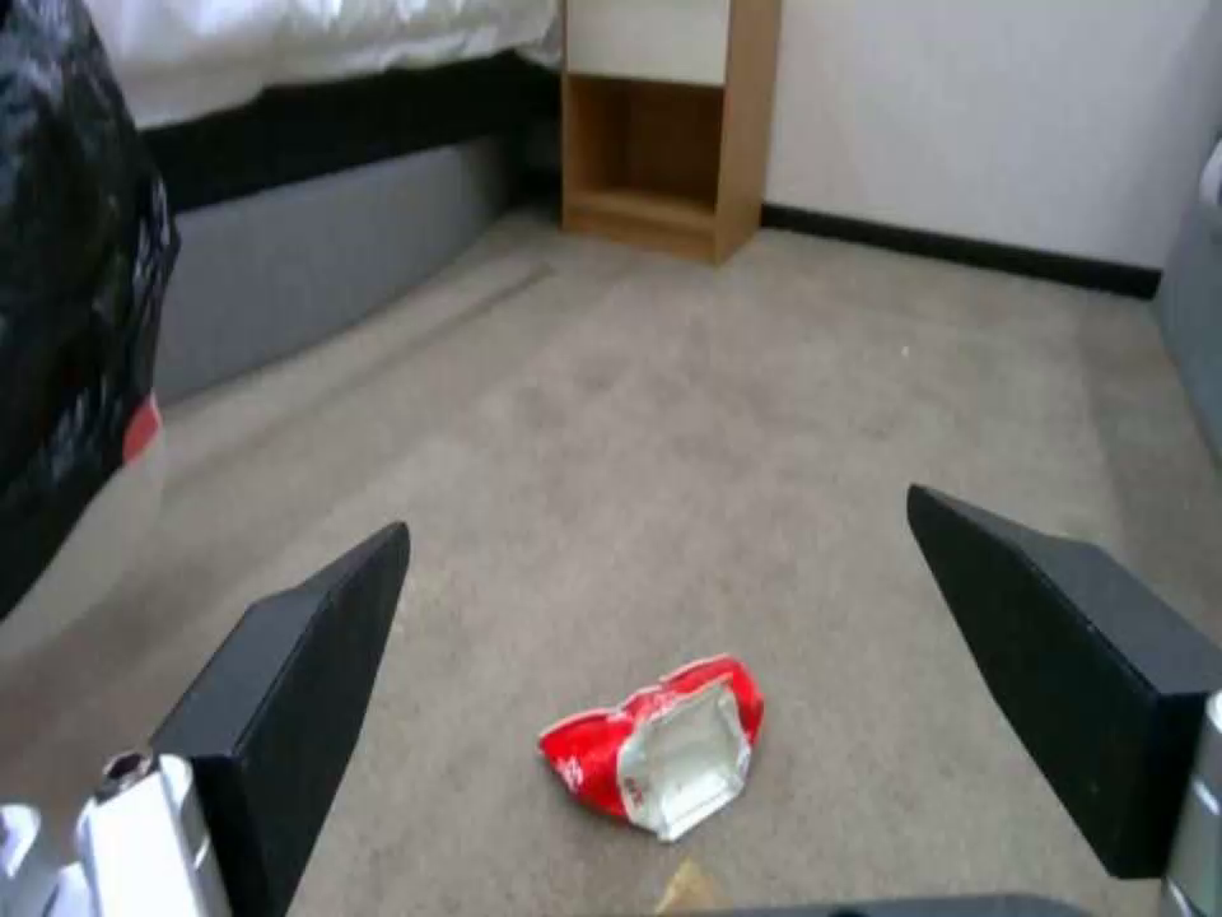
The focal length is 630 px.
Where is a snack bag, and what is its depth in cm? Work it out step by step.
Pixel: (663, 758)
Opposite edges: (576, 798), (761, 717)
Apparent size = sqrt((761 - 576)^2 + (798 - 717)^2) = 202 px
Actual size ≈ 14.5 cm
Distance = focal length * actual size / apparent size = 630 * 14.5 / 202 = 45.2 cm
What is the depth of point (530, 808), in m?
0.449
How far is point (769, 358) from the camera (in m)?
1.042
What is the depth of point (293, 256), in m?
0.956
